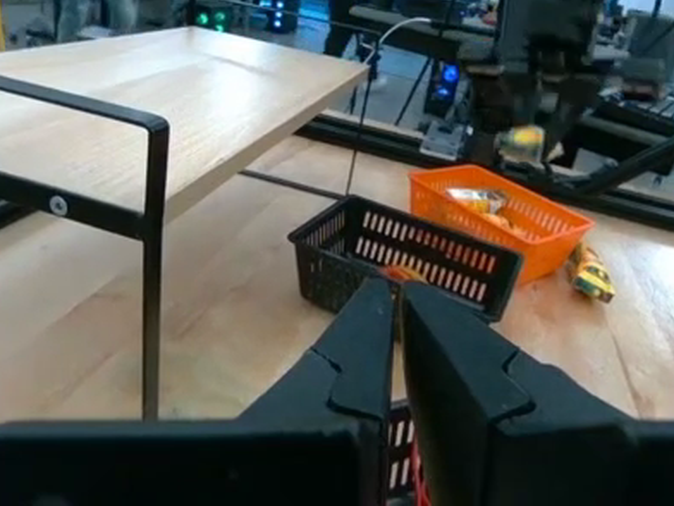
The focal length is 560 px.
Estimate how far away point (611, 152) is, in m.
0.952
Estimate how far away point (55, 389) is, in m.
0.312
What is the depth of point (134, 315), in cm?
37.9
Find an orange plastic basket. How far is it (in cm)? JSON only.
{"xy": [554, 241], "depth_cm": 48.8}
